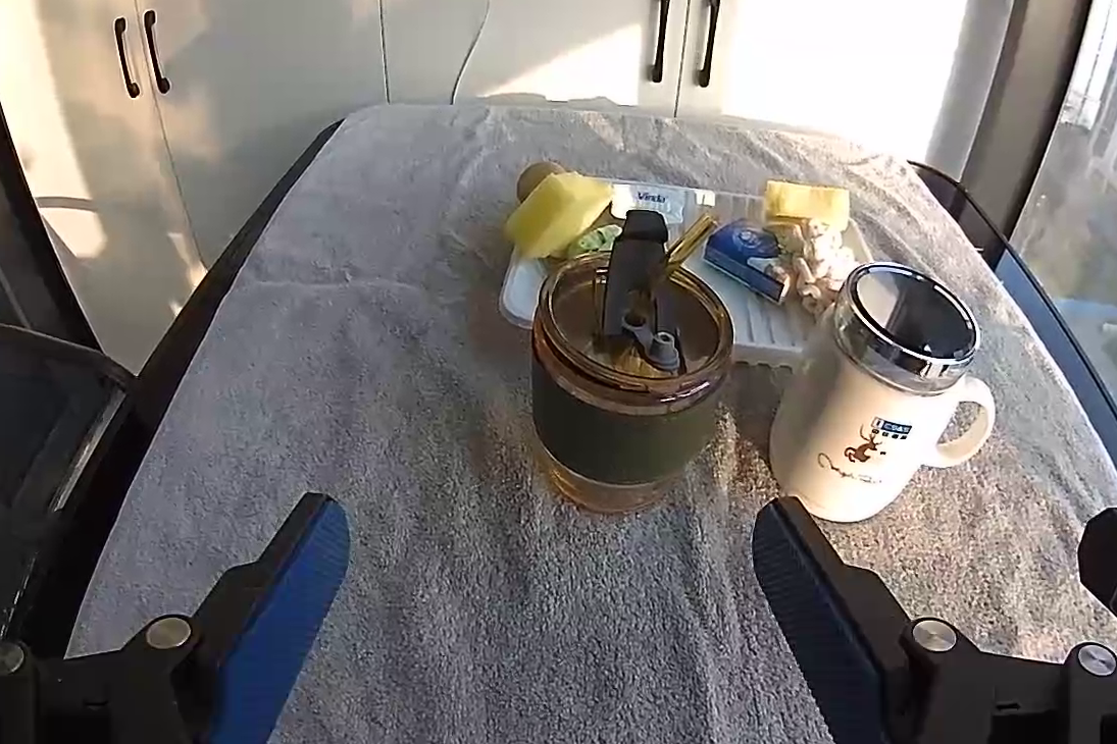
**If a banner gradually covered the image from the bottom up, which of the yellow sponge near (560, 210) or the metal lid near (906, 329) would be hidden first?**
the metal lid

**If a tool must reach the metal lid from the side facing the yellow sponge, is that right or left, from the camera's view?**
left

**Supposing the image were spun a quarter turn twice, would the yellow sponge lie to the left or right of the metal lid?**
right

